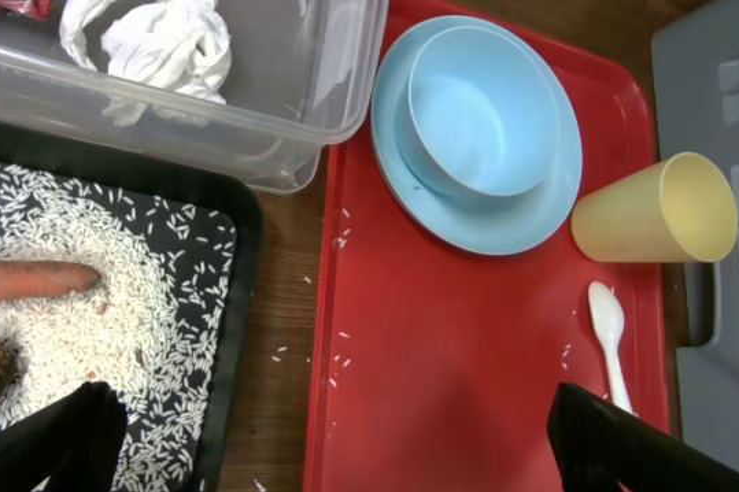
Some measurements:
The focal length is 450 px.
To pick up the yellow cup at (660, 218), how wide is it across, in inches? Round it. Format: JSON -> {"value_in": 3}
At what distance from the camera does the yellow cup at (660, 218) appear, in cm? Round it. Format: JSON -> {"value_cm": 29}
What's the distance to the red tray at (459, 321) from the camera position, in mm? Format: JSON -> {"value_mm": 319}
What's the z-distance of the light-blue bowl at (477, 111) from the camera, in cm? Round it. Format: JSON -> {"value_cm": 35}
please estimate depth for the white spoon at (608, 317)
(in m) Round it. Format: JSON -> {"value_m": 0.36}
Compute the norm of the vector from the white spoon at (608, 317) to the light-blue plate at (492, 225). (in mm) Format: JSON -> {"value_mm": 126}
